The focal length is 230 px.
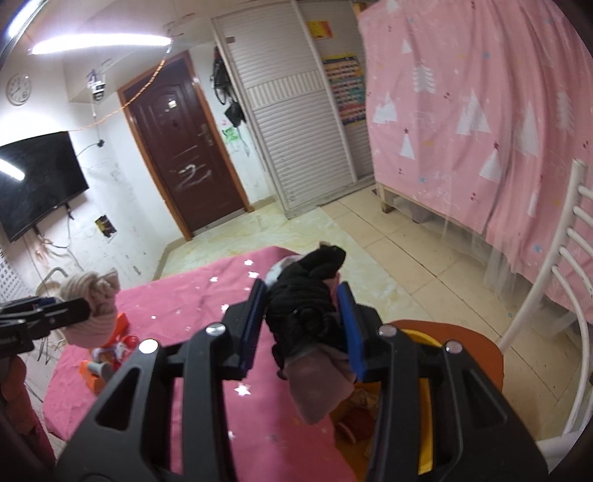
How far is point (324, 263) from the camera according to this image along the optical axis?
0.132m

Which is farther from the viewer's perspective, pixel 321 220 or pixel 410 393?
pixel 321 220

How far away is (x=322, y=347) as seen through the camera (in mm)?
93

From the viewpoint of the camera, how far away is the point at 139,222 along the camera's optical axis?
203.6cm

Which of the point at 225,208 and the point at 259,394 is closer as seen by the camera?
the point at 259,394

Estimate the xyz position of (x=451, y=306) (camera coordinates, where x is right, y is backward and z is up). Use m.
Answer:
(0.717, -0.873, -0.345)

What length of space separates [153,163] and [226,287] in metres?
2.482

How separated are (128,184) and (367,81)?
100.52 inches

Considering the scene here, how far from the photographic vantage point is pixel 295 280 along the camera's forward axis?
0.115 meters

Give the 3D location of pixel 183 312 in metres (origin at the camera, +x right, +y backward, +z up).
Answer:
(-0.171, -0.289, -0.115)

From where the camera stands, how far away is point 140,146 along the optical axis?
1.904 meters

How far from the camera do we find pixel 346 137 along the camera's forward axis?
1.949m

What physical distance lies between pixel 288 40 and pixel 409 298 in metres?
2.100

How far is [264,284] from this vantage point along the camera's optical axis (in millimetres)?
114

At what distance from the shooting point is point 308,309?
0.326 feet

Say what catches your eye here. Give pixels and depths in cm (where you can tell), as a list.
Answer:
- black-and-mauve cloth wad [311, 334]: 9.5 cm
- bin [426, 337]

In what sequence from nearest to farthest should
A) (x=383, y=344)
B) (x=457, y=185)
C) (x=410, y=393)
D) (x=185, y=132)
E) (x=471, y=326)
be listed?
1. (x=410, y=393)
2. (x=383, y=344)
3. (x=471, y=326)
4. (x=457, y=185)
5. (x=185, y=132)

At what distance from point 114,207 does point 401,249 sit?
2.419 metres
